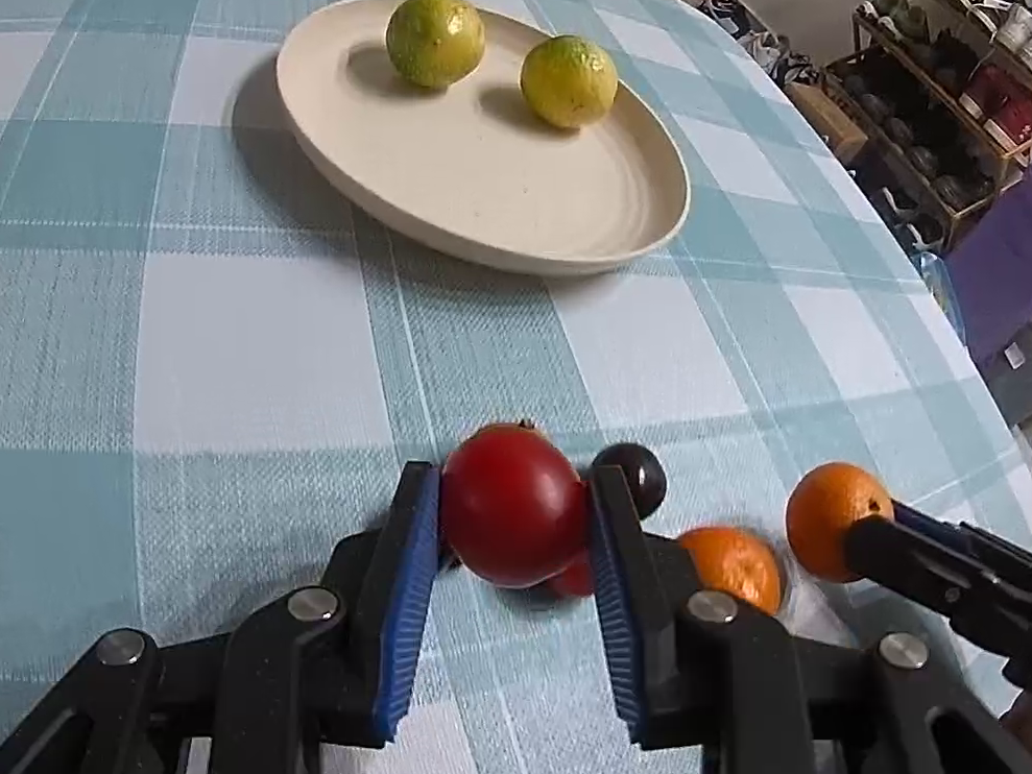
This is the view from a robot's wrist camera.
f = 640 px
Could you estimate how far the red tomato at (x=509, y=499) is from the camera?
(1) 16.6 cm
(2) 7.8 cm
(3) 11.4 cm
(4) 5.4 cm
3
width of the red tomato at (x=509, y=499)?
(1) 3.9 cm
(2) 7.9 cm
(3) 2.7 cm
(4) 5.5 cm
3
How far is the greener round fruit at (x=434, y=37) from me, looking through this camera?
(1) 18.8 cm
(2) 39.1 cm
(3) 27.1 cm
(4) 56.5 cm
3
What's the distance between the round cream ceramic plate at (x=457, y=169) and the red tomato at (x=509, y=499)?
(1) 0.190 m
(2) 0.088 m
1
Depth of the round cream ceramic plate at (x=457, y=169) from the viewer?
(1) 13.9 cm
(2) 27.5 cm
2
